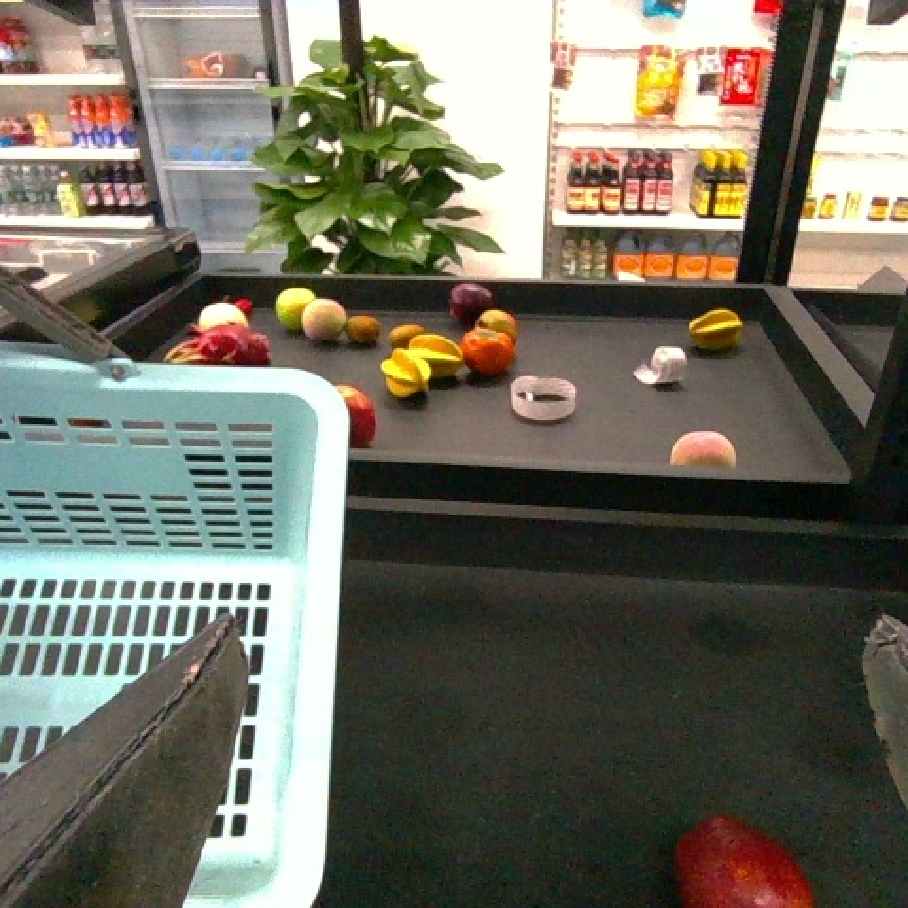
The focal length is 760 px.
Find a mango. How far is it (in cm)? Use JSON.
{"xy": [439, 350], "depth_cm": 122.7}
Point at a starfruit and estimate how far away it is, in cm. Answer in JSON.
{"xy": [407, 375], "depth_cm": 115.8}
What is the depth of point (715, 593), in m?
0.770
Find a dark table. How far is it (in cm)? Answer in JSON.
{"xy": [625, 759], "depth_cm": 60.3}
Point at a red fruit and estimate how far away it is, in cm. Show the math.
Location: (740, 865)
Edges: (676, 861), (797, 861)
Apparent span = 797 - 676 = 121 px
Physical span ≈ 7.6 cm
Depth = focal length · physical span / apparent span = 760 · 7.6 / 121 = 47.7 cm
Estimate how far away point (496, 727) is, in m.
0.631
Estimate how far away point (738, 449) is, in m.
1.036
